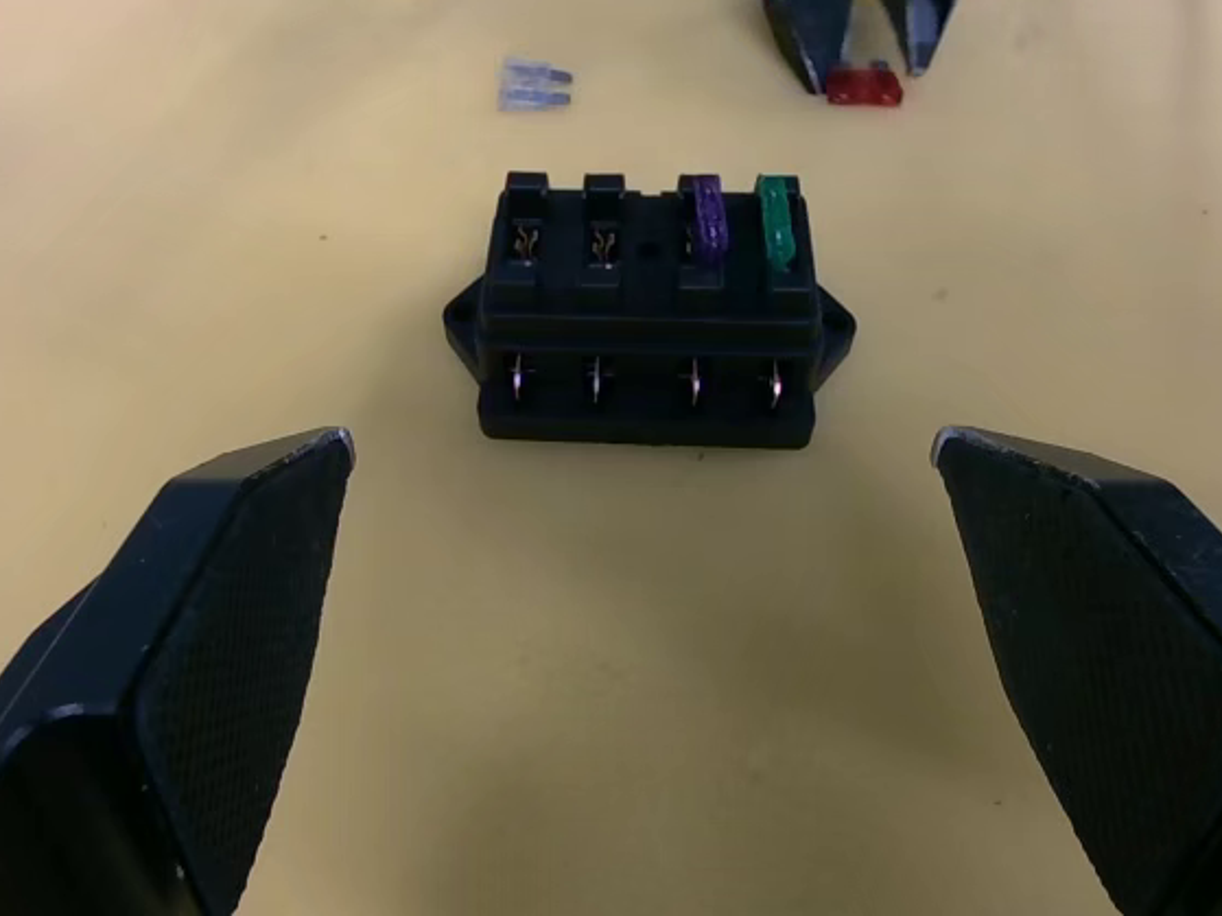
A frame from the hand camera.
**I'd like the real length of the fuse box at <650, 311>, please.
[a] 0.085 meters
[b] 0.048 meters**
[a] 0.085 meters

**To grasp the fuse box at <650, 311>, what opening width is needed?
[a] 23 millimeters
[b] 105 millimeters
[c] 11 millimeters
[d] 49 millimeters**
[d] 49 millimeters

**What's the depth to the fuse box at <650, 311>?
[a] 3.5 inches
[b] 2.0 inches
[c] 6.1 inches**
[c] 6.1 inches

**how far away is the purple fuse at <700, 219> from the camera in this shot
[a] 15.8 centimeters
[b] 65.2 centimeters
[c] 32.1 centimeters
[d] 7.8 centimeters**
[a] 15.8 centimeters

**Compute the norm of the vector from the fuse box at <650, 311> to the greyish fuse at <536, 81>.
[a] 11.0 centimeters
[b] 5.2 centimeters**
[a] 11.0 centimeters

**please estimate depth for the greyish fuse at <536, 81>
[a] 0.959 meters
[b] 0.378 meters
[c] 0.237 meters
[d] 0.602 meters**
[c] 0.237 meters

